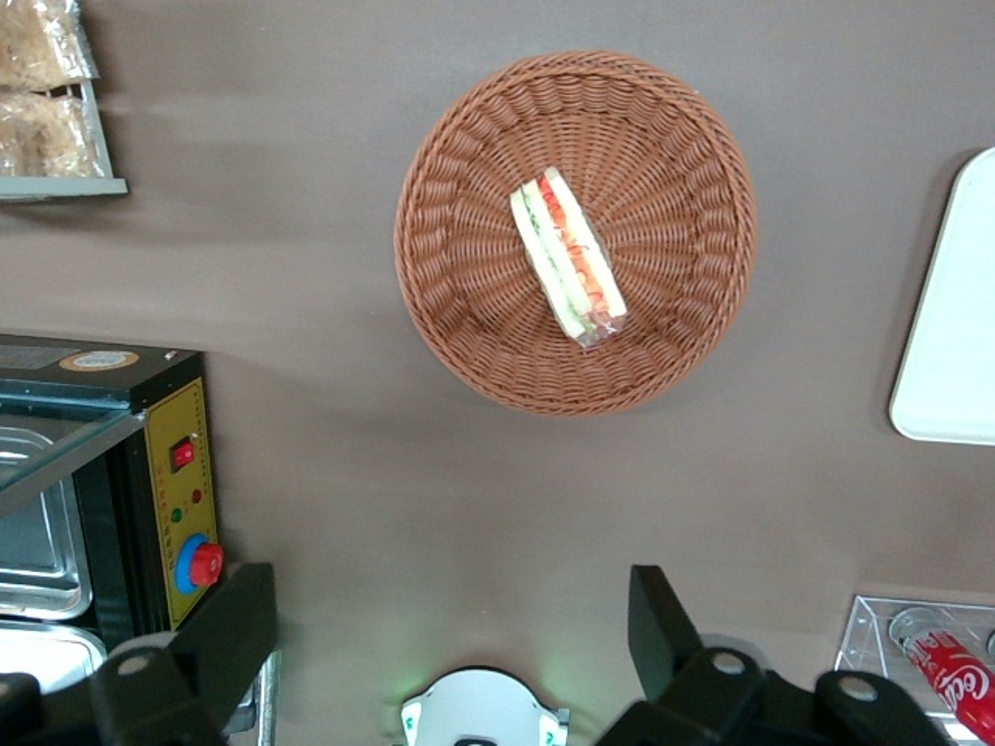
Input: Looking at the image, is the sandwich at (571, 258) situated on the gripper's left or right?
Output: Right.
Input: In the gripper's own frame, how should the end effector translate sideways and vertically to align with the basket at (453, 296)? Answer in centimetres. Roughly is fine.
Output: Left: 3 cm; up: 6 cm.
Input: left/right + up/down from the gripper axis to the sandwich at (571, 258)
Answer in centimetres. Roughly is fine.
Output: Right: 7 cm; up: 9 cm.
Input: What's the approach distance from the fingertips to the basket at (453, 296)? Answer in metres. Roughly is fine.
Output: 0.40 m.
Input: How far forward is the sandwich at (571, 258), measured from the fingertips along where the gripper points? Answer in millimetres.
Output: 306 mm.
